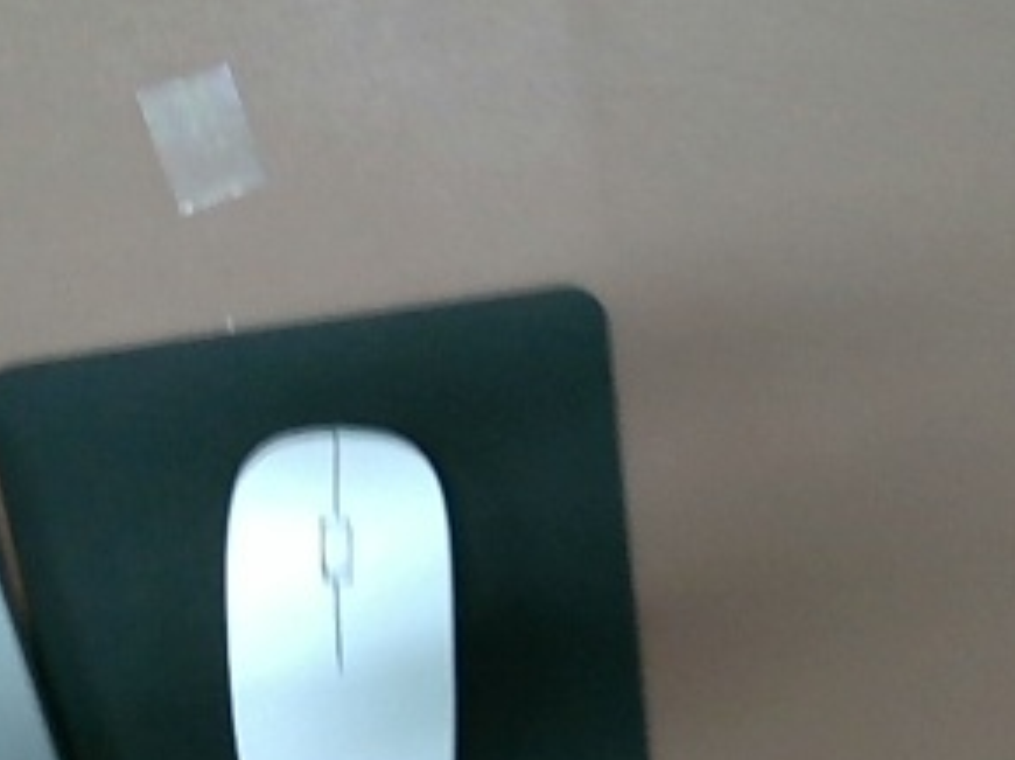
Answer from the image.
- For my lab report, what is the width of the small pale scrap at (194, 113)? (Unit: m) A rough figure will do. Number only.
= 0.02
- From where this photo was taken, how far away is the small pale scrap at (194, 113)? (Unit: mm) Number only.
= 330
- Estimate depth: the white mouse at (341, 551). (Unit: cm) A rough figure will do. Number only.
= 34
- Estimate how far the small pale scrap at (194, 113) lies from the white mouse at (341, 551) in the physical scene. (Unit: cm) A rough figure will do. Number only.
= 11
